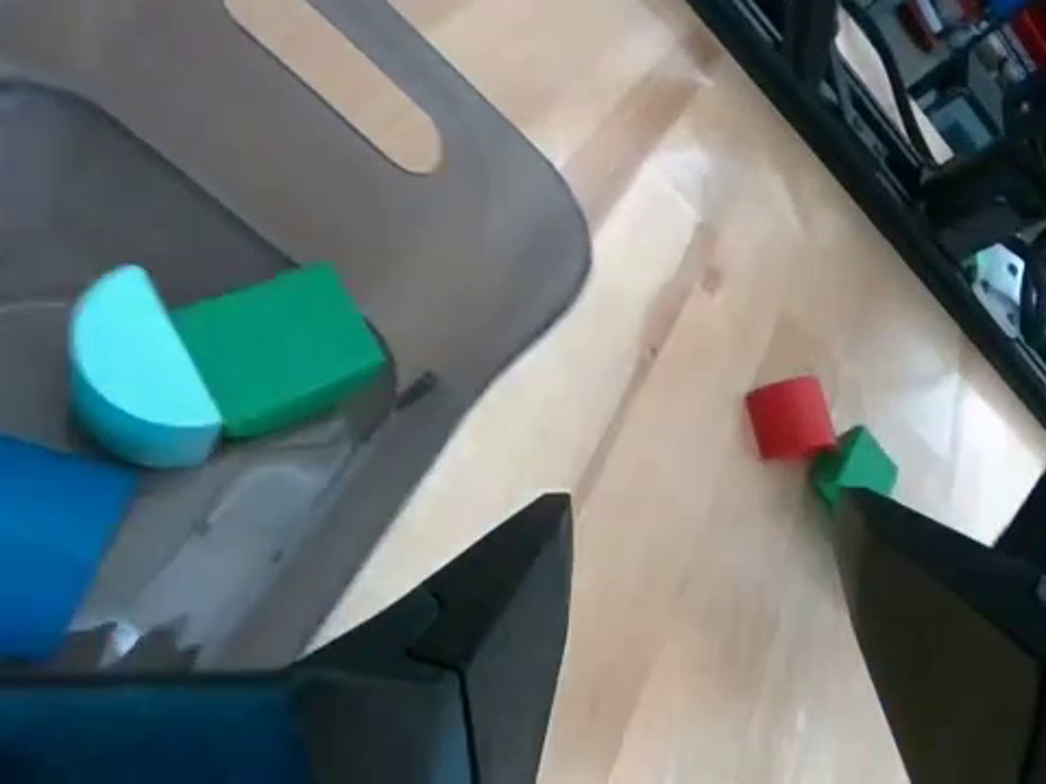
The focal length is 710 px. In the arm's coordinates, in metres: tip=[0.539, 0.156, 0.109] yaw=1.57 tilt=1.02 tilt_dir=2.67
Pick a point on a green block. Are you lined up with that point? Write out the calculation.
Green block: pixel (859, 467)
Where the gripper would land, going straight down: (425, 624)
Offset right in the image ≈ 0.176 m
Offset up in the image ≈ 0.083 m
Image right, in the arm's axes = (cos(yaw), sin(yaw)) = (cos(1.57), sin(1.57)) = (0.001, 1.000)
Image up, in the arm's axes = (-sin(yaw), cos(yaw)) = (-1.000, 0.001)
Move = offset right * image right + offset up * image up = 0.176 * (0.001, 1.000) + 0.083 * (-1.000, 0.001) = (-0.083, 0.176) m
Target = tip + move = (0.539, 0.156) + (-0.083, 0.176) = (0.456, 0.332) m
Length of the move = sqrt((-0.083)^2 + 0.176^2) = 0.195 m
Lined up (within 0.02 m)? 0.195 >= 0.02, so no
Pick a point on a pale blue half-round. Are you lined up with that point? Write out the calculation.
Pale blue half-round: pixel (140, 373)
Where the gripper would land, going straight down: (425, 624)
Offset right in the image ≈ -0.077 m
Offset up in the image ≈ 0.031 m
Image right, in the arm's axes = (cos(yaw), sin(yaw)) = (cos(1.57), sin(1.57)) = (0.001, 1.000)
Image up, in the arm's axes = (-sin(yaw), cos(yaw)) = (-1.000, 0.001)
Move = offset right * image right + offset up * image up = -0.077 * (0.001, 1.000) + 0.031 * (-1.000, 0.001) = (-0.031, -0.077) m
Target = tip + move = (0.539, 0.156) + (-0.031, -0.077) = (0.508, 0.079) m
Length of the move = sqrt((-0.031)^2 + (-0.077)^2) = 0.083 m
Lined up (within 0.02 m)? 0.083 >= 0.02, so no
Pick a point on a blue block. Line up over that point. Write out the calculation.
Blue block: pixel (16, 534)
Where the gripper would land, going straight down: (425, 624)
Offset right in the image ≈ -0.085 m
Offset up in the image ≈ 0.000 m
Image right, in the arm's axes = (cos(yaw), sin(yaw)) = (cos(1.57), sin(1.57)) = (0.001, 1.000)
Image up, in the arm's axes = (-sin(yaw), cos(yaw)) = (-1.000, 0.001)
Move = offset right * image right + offset up * image up = -0.085 * (0.001, 1.000) + 0.000 * (-1.000, 0.001) = (0.000, -0.085) m
Target = tip + move = (0.539, 0.156) + (0.000, -0.085) = (0.539, 0.071) m
Length of the move = sqrt(0.000^2 + (-0.085)^2) = 0.085 m
Lined up before the move (within 0.02 m)? 0.085 >= 0.02, so no
